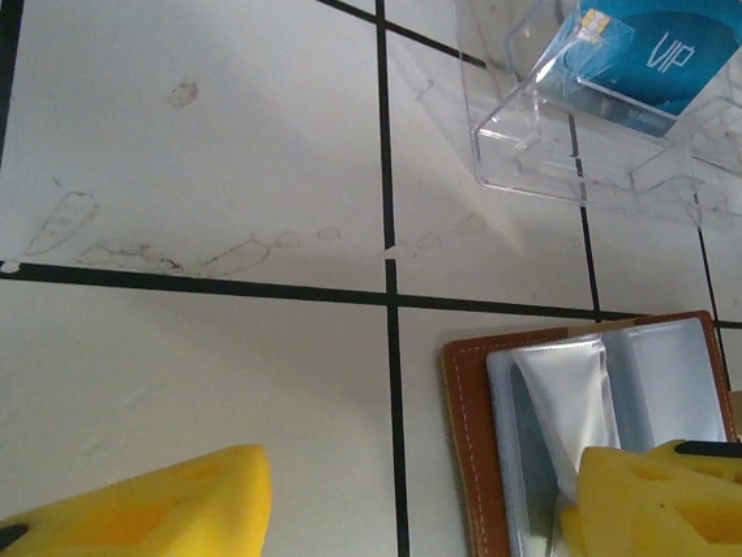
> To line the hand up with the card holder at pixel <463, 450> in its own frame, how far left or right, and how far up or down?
1.3cm right and 4.5cm down
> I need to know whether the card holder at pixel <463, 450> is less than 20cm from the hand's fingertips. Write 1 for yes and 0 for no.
1
